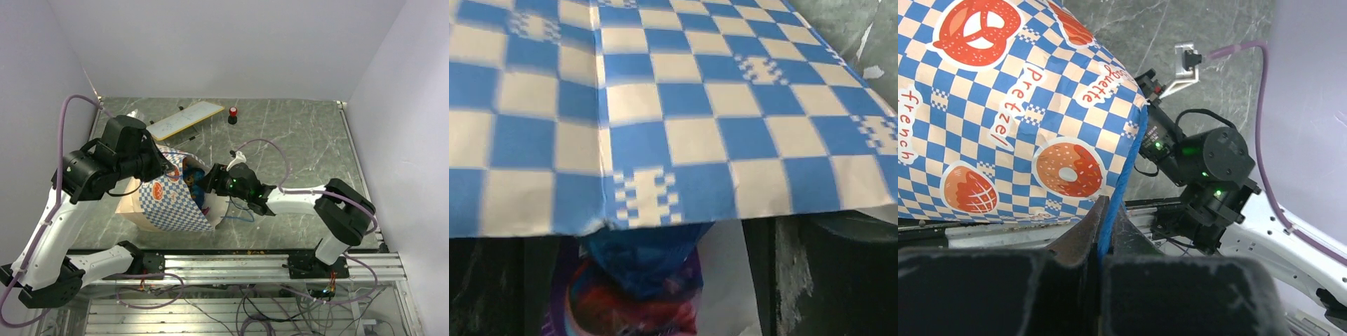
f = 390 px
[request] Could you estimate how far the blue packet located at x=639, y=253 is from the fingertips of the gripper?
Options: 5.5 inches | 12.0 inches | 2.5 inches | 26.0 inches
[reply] 2.5 inches
